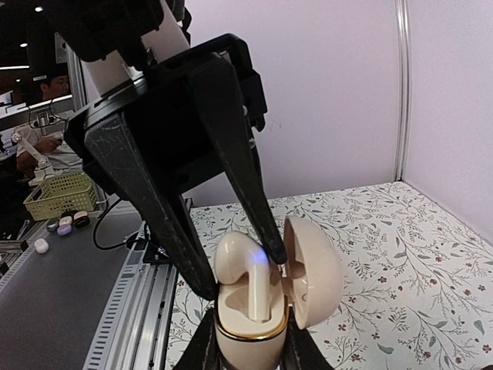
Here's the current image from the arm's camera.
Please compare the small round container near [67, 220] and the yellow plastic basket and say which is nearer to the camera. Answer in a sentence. It's the small round container.
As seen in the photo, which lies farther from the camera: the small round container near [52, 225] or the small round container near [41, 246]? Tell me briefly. Probably the small round container near [52, 225].
